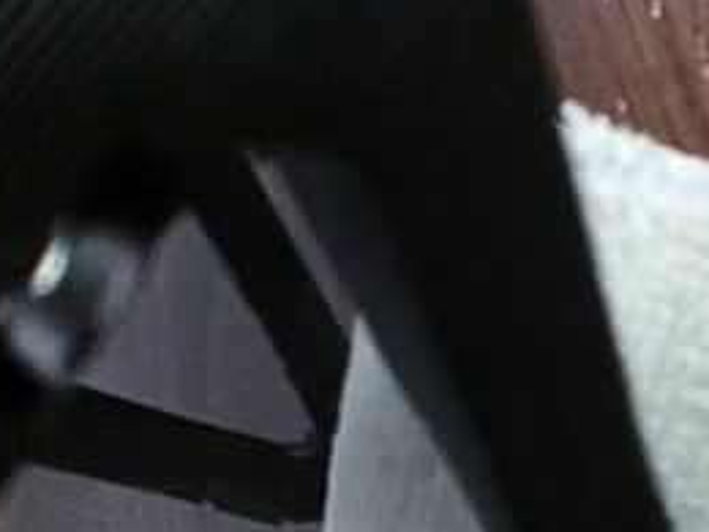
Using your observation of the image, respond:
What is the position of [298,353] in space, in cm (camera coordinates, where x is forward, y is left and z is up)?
(13.1, 0.8, -1.2)

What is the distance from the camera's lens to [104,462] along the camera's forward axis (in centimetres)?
12.6

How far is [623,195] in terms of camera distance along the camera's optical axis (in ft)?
0.38

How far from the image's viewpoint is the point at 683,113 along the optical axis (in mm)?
115

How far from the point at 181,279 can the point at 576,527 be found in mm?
147

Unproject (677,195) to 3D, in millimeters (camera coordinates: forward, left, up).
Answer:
(111, -40, 10)

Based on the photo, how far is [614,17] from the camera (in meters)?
0.12

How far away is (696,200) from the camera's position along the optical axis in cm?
10.8

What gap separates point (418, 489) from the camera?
0.382ft

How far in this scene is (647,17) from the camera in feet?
0.40

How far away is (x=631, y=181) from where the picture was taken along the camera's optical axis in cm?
11.6

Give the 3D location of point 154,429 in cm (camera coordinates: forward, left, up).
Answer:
(12.8, 2.9, -2.2)

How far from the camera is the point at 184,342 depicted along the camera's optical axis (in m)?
0.18

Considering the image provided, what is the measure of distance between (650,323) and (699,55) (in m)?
0.04
